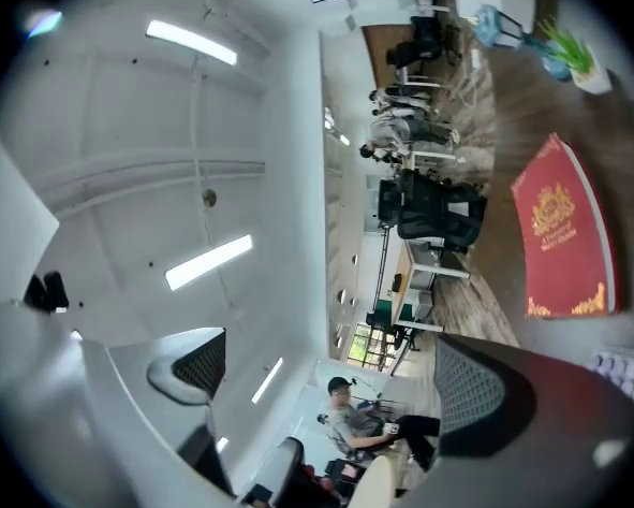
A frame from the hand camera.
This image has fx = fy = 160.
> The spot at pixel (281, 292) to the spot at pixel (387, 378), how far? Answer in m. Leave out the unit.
4.04
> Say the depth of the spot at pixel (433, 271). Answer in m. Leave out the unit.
1.52
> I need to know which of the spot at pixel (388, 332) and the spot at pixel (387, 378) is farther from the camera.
spot at pixel (387, 378)
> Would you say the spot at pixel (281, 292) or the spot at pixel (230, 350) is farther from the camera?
spot at pixel (281, 292)
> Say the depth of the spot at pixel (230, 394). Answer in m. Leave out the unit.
2.86
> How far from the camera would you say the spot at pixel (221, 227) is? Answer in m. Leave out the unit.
2.58
